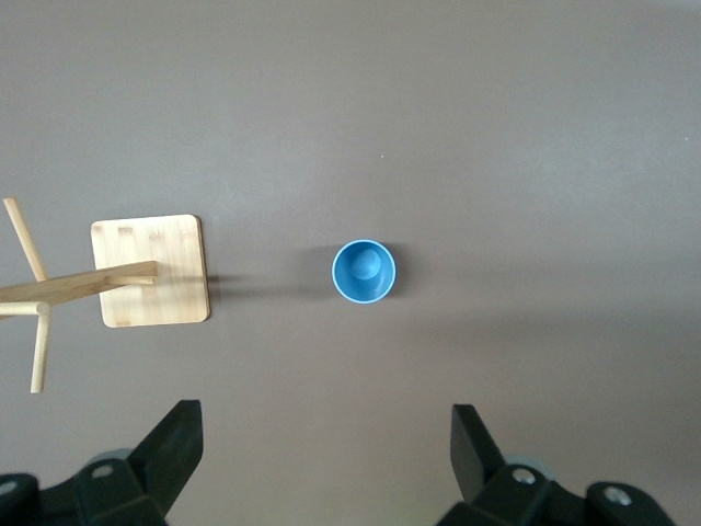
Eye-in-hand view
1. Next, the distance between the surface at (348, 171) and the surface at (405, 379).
32.0 centimeters
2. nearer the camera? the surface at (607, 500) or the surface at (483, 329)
the surface at (607, 500)
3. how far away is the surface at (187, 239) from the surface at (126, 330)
17.3 centimeters
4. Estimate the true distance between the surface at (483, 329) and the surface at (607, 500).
55.5 centimeters
